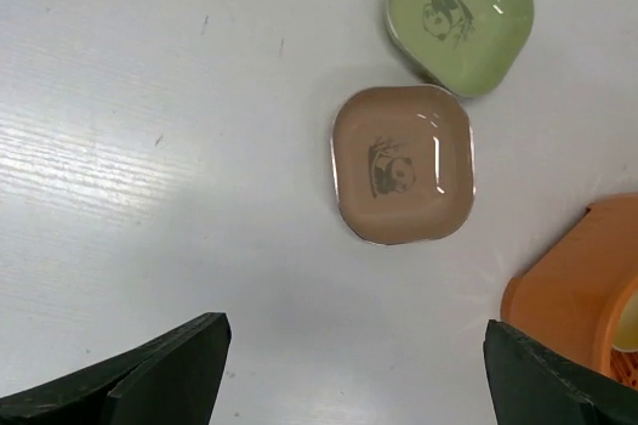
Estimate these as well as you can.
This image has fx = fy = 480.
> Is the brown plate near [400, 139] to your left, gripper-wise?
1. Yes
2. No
2
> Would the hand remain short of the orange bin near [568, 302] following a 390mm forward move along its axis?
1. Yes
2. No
2
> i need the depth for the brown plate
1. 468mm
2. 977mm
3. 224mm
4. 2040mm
1
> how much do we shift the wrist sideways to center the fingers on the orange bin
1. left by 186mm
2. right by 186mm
2
